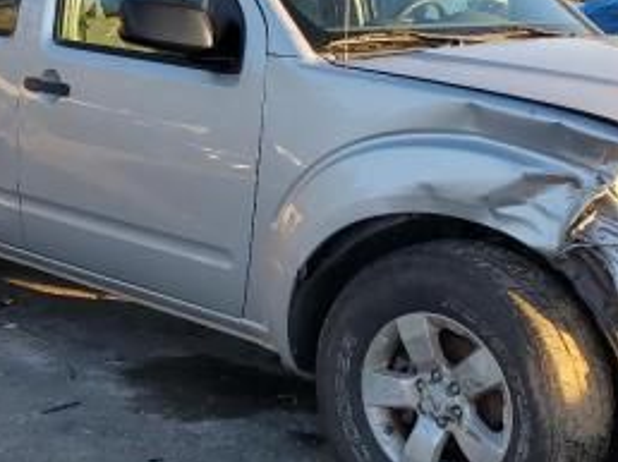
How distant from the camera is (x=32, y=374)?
512 cm

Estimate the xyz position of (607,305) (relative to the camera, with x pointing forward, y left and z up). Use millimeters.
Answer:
(3242, -754, -188)

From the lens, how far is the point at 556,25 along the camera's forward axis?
15.3 feet

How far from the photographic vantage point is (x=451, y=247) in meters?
3.52

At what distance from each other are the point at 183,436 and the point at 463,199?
5.22 ft

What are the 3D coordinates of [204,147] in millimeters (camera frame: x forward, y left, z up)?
(4168, 338, 272)

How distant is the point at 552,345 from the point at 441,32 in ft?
4.79

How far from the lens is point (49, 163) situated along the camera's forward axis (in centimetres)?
473

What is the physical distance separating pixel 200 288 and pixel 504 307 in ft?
4.30

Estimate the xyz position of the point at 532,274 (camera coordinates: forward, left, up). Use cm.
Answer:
(339, -59, -11)

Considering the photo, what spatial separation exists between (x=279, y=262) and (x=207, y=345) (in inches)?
64.9

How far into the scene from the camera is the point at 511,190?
3324 mm

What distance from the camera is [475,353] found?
348cm

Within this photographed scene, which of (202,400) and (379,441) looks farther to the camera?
(202,400)

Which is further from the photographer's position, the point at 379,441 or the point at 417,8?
the point at 417,8

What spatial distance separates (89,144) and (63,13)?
540mm

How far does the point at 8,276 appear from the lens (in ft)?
21.9

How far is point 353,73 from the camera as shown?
12.5 feet

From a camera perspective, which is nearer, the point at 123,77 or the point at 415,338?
the point at 415,338

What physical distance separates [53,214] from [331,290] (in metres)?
1.31

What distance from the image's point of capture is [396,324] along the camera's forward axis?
3.61 meters
